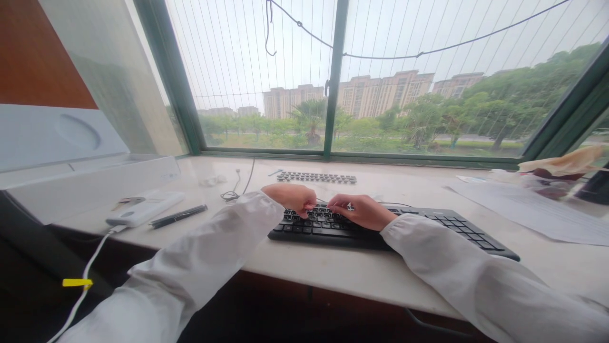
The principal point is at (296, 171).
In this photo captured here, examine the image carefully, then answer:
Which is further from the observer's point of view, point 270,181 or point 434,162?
point 434,162

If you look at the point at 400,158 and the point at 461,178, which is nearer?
the point at 461,178

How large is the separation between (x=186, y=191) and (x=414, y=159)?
41.51 inches

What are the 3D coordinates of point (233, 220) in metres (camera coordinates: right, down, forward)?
(-0.094, 0.098, 0.220)

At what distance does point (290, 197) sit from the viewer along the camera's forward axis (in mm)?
262

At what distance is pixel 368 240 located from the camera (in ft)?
0.885

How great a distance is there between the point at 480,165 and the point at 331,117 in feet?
2.680

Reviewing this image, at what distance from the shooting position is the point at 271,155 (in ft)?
3.302

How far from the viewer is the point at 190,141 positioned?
3.383 feet

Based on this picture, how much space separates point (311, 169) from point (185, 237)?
0.569 m

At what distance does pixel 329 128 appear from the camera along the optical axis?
0.762 meters

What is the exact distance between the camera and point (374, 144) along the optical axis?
5.199m

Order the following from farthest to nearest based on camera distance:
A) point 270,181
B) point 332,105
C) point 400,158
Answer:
point 400,158 > point 332,105 > point 270,181

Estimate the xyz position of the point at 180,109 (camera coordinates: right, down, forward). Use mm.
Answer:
(-726, -506, 916)

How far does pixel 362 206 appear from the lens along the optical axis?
0.927ft

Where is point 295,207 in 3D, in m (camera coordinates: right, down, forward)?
(-0.001, 0.094, 0.289)

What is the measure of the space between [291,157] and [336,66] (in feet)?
2.103

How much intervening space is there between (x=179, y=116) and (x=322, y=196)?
1.110 m

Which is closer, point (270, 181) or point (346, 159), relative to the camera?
point (270, 181)

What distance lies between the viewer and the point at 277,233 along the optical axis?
11.56 inches

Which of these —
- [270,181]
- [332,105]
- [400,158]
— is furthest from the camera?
[400,158]

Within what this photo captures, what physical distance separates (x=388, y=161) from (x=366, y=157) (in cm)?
12.0

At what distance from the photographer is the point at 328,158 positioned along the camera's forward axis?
85.3 centimetres
